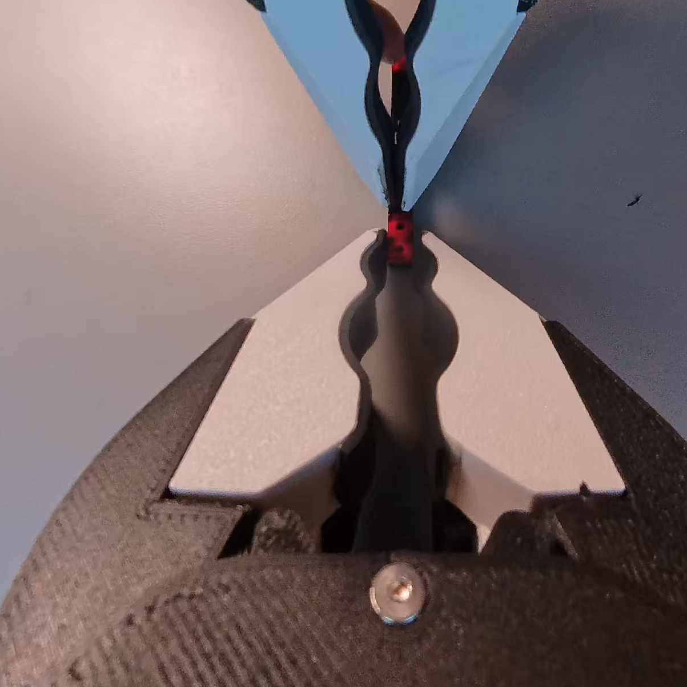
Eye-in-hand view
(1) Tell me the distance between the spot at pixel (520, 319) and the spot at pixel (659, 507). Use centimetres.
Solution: 4.2
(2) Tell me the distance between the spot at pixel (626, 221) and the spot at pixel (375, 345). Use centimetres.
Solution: 9.4
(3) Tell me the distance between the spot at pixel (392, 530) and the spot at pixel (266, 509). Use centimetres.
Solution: 8.2
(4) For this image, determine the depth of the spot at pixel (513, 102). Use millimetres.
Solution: 152
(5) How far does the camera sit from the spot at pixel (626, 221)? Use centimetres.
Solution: 13.9
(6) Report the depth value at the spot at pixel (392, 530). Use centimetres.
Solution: 14.1
